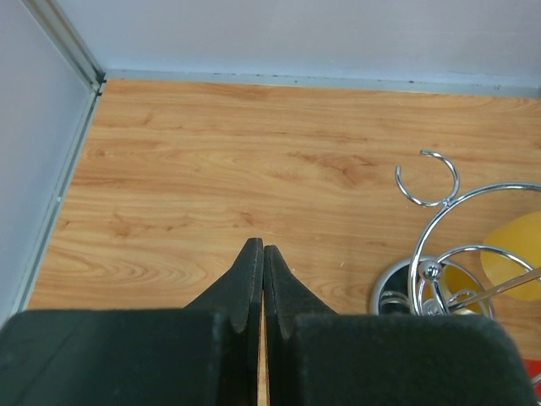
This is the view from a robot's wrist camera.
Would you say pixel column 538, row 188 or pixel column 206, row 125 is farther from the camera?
Pixel column 206, row 125.
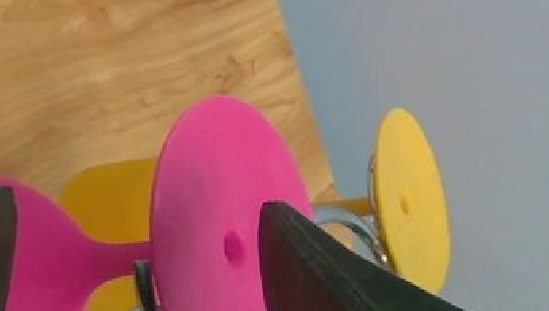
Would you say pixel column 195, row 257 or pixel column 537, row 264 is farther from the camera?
Pixel column 537, row 264.
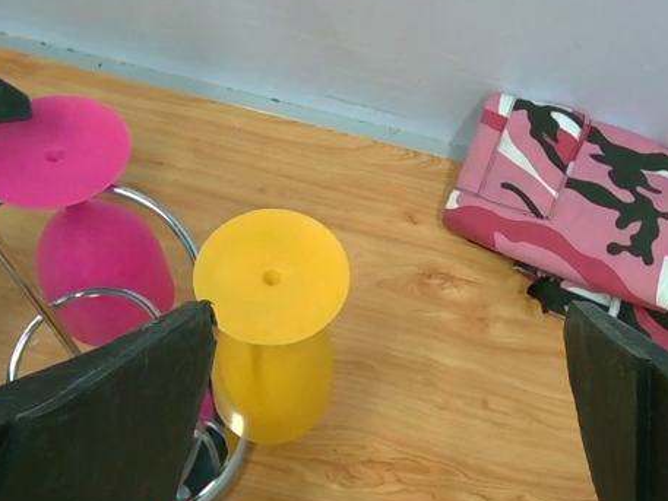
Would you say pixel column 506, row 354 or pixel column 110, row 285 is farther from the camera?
Pixel column 506, row 354.
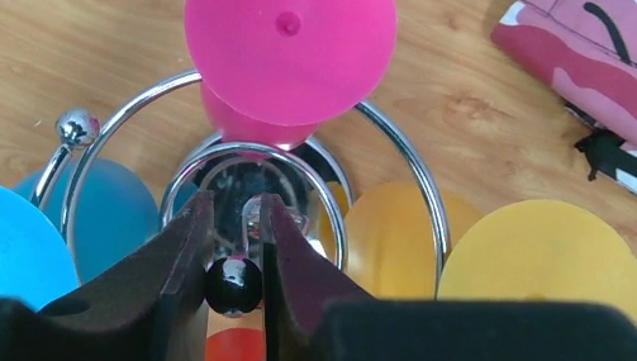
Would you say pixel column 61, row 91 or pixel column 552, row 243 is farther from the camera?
Pixel column 61, row 91.
